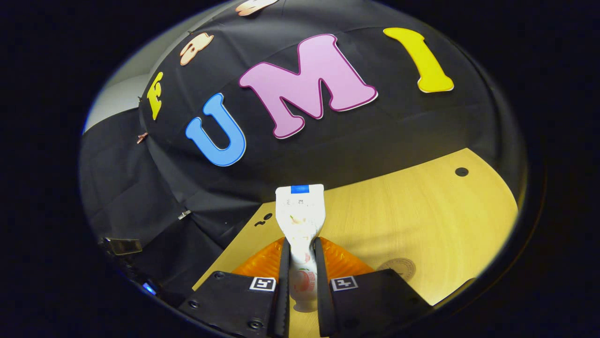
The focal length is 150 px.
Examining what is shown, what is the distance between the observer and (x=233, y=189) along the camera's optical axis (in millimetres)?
746

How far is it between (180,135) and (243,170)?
16.64 inches

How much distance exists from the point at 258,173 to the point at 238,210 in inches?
14.83

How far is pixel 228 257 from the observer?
533 mm

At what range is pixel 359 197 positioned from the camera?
0.524 metres

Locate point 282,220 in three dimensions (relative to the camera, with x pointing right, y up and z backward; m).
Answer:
(-0.016, -0.047, -0.126)

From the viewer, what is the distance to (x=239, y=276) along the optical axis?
2.53 inches

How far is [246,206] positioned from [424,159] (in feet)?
3.080

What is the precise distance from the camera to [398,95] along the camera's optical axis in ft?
1.063

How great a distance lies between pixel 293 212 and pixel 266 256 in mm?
50

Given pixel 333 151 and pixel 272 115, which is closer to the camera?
pixel 272 115

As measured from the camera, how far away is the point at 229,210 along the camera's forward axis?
833mm

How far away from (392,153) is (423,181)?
163 mm

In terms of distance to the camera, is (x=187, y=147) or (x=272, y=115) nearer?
(x=272, y=115)

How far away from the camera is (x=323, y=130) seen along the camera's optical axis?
0.462m

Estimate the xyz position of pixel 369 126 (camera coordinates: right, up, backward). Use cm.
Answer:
(21.7, 16.6, -41.8)

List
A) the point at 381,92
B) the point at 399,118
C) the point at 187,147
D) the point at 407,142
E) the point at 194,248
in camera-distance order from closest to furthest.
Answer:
the point at 381,92
the point at 399,118
the point at 407,142
the point at 187,147
the point at 194,248

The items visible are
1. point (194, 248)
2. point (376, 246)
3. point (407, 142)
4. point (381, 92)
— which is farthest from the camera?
point (194, 248)

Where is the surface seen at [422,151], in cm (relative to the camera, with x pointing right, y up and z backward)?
(44.7, 9.1, -41.5)

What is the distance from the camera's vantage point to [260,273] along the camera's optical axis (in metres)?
0.076

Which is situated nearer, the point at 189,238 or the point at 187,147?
the point at 187,147

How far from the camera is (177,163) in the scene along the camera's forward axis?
0.700m

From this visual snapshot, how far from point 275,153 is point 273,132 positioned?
95 mm
